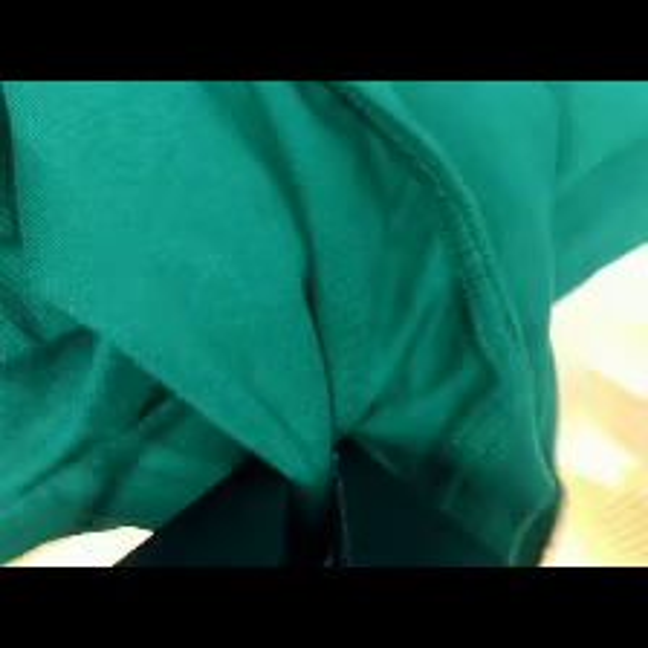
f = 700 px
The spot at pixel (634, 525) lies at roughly twenty-one centimetres from the camera.
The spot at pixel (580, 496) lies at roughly twenty centimetres from the camera.
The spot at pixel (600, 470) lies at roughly twenty centimetres from the camera.
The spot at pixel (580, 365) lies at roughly twenty centimetres from the camera.
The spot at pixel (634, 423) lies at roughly twenty-one centimetres from the camera.
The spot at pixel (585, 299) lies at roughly twenty centimetres from the camera.
